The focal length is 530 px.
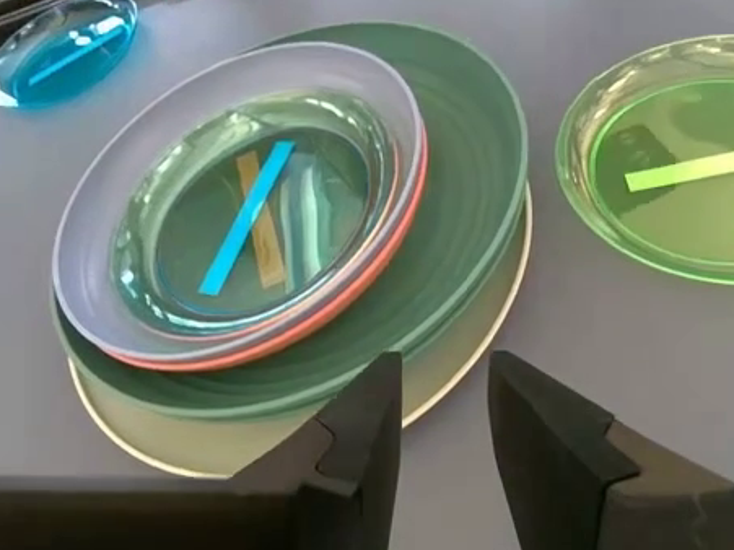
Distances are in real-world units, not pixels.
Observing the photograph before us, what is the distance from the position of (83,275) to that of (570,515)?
267 millimetres

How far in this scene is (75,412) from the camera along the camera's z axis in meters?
0.290

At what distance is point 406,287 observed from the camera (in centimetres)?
23.7

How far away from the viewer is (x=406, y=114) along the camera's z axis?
0.251m

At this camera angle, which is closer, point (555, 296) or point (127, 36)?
point (555, 296)

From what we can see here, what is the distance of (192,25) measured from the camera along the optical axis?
48.0 centimetres

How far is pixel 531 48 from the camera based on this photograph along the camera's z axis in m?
0.338

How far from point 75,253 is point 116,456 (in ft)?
0.347

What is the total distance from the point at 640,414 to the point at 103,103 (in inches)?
17.99

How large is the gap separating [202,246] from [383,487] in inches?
9.18

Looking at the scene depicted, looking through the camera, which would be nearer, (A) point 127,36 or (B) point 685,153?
(B) point 685,153

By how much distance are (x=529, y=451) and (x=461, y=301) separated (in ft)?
0.433

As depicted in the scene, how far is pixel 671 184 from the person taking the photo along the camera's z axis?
0.256 metres

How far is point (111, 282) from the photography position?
0.886ft

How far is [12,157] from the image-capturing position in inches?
17.61

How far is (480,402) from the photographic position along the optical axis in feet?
0.752

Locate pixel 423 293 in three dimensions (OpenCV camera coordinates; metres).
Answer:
(0.025, 0.008, 0.230)

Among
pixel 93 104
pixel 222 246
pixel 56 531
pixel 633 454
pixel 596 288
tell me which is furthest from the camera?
pixel 93 104

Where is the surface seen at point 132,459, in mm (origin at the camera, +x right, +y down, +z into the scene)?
(-115, 91, 264)

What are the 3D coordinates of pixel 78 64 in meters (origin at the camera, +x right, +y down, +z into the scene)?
(-0.260, -0.191, 0.489)

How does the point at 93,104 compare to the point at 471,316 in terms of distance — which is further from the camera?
the point at 93,104

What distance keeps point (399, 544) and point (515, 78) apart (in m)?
0.272

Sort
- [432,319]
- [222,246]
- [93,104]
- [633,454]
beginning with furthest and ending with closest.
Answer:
1. [93,104]
2. [222,246]
3. [432,319]
4. [633,454]
